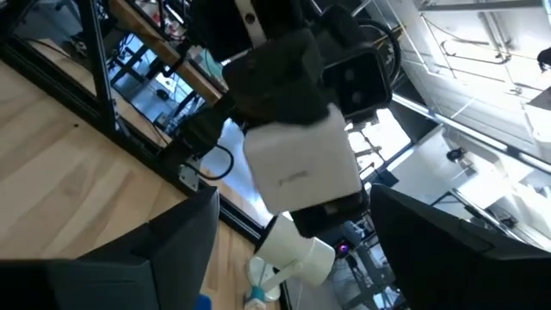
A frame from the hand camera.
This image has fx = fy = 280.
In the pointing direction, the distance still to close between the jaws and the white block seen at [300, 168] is 1.9 centimeters.
